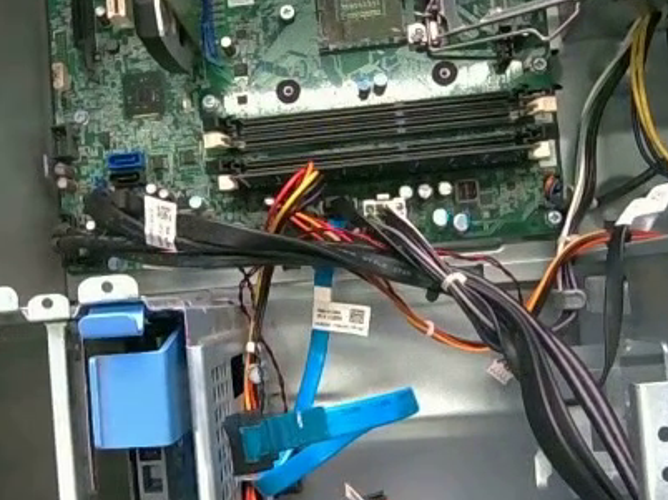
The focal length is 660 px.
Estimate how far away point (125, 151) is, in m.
0.32
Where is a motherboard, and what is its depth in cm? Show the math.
Position in the image: (256, 25)
Edges: (52, 59), (555, 59)
Span in pixels = 555 − 52 = 503 px
Real span ≈ 24.6 cm
Depth = focal length × real span / span in pixels = 660 × 24.6 / 503 = 32.3 cm
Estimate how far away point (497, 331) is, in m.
0.24
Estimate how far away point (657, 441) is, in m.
0.16
